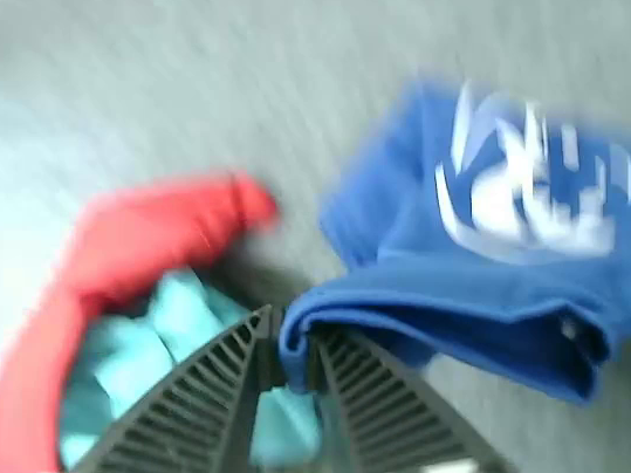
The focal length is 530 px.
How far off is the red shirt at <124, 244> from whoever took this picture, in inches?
around 11.9 inches
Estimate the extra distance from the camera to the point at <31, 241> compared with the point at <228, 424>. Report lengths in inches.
around 12.8 inches
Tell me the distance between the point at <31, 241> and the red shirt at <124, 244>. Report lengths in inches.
around 6.3 inches
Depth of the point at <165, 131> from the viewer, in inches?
around 16.3 inches
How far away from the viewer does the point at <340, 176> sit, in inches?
around 14.2 inches
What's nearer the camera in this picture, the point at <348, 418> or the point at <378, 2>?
the point at <348, 418>
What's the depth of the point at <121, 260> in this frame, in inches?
around 11.5 inches
